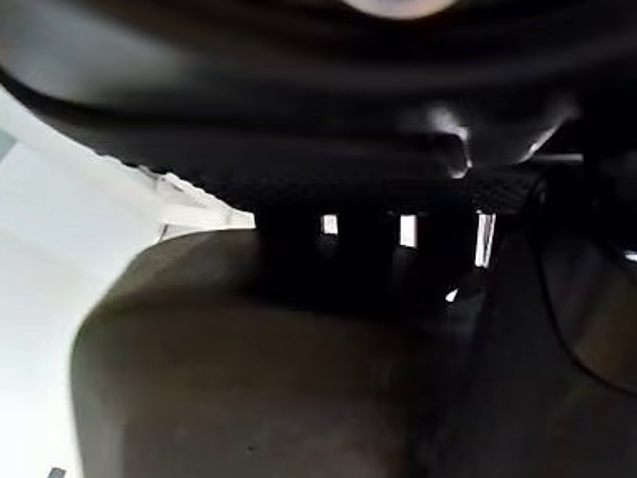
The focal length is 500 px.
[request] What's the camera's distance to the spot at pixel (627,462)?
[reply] 5 cm from the camera.
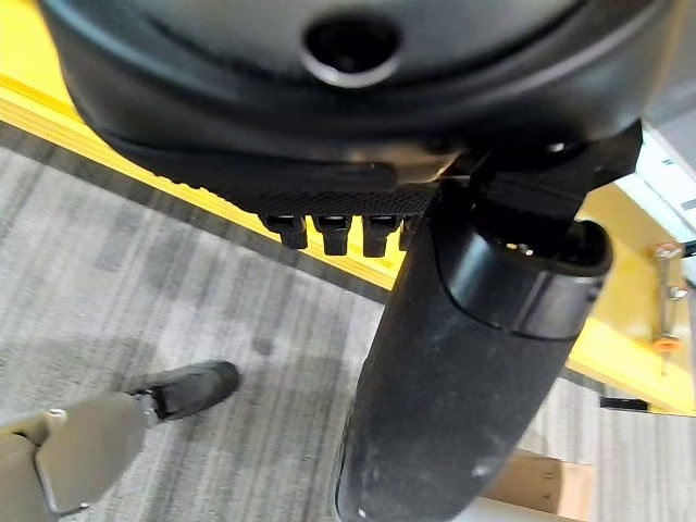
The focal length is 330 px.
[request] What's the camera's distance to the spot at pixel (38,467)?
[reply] 22 cm from the camera.
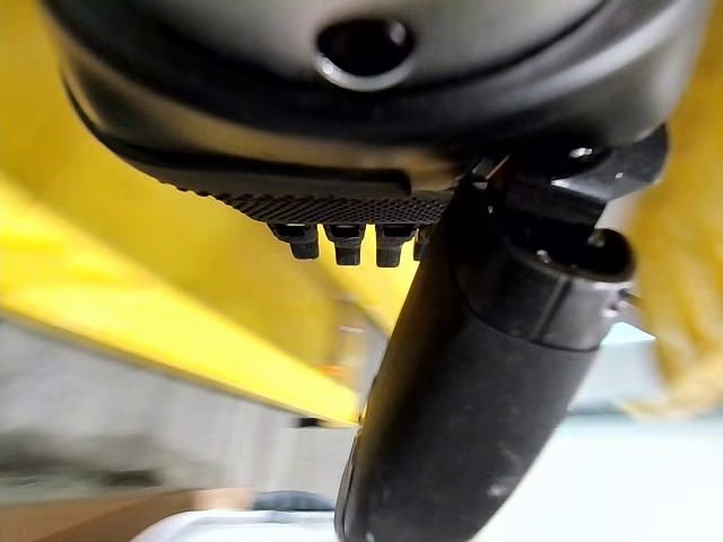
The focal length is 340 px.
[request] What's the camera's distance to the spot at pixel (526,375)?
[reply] 6 cm from the camera.
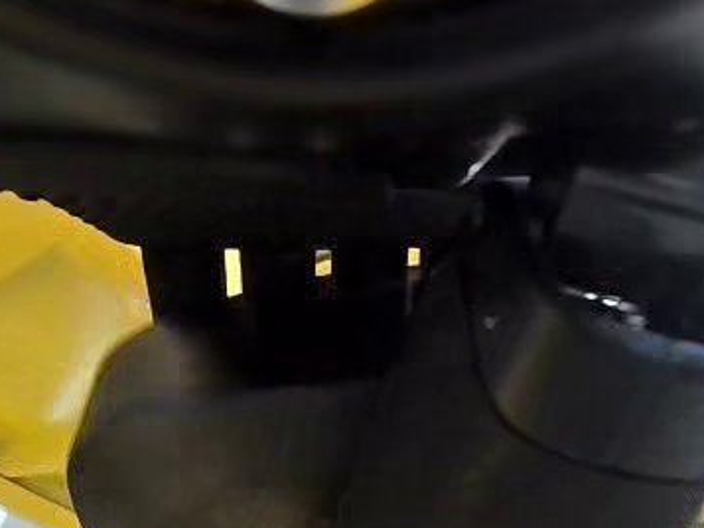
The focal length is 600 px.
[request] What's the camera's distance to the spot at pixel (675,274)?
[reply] 7 cm from the camera.
